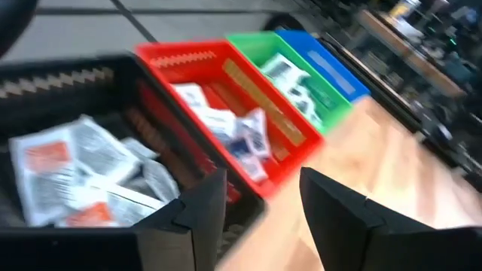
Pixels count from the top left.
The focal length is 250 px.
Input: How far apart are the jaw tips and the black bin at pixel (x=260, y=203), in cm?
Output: Approximately 5.2 cm
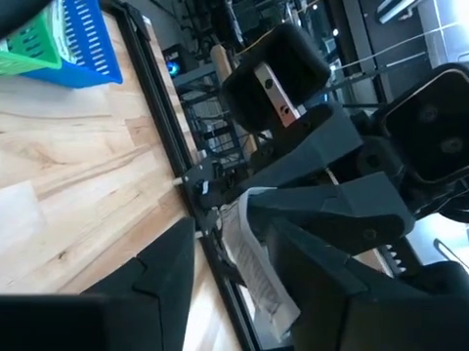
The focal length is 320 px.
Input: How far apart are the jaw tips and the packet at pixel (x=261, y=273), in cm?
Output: Approximately 1.7 cm
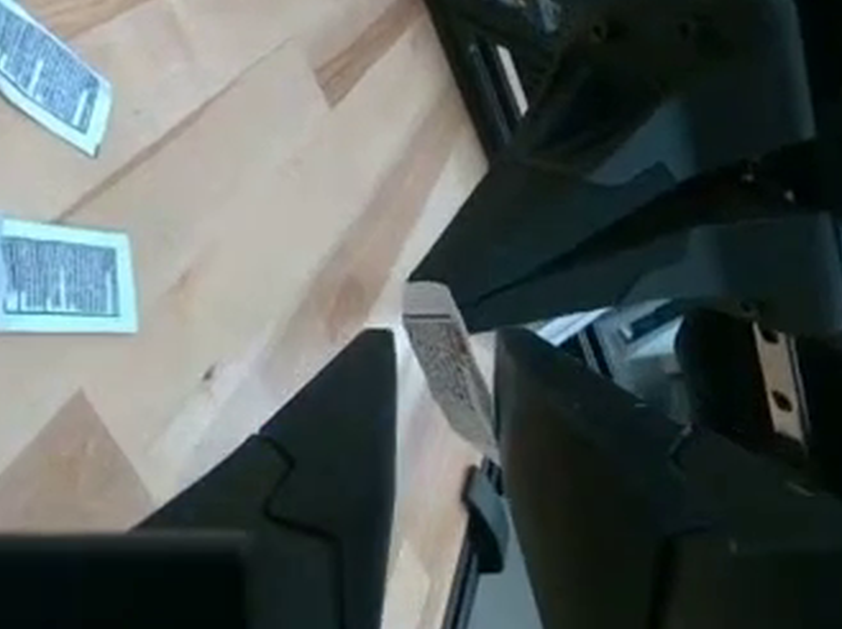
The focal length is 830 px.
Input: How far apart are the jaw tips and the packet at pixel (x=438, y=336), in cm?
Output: Approximately 3.7 cm
